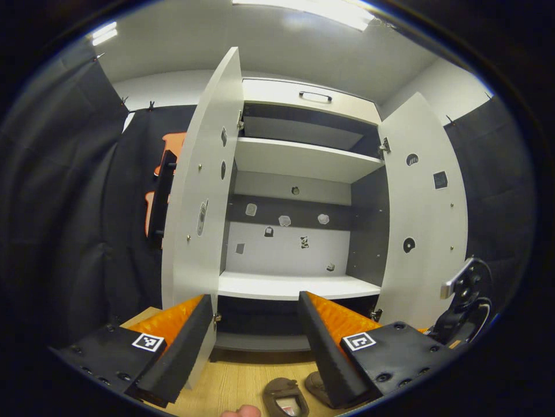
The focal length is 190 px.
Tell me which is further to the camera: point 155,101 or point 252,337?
point 155,101

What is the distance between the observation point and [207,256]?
261 millimetres

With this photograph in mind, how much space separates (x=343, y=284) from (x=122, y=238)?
108.9cm

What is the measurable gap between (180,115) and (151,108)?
30.6cm

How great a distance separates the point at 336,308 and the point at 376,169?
1.905ft

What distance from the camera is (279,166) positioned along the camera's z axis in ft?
2.08

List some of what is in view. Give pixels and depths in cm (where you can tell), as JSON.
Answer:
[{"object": "ceiling light strip", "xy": [313, 10]}, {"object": "white cabinet doors", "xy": [201, 191], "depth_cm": 21.3}]

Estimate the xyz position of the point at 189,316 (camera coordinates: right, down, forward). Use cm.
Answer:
(-6.1, 9.0, 10.2)

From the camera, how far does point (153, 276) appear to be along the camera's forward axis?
2.650 ft

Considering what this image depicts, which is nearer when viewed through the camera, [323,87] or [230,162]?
[230,162]

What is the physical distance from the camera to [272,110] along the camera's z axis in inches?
21.00

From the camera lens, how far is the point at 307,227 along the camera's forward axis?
0.70m

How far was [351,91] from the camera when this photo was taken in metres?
1.61

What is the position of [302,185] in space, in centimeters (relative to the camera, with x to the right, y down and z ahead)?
(10.0, -10.4, 72.1)

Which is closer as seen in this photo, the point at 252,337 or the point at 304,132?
the point at 252,337

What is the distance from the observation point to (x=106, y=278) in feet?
1.97

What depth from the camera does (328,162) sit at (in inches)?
22.29

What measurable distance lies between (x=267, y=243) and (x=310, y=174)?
13.33 inches
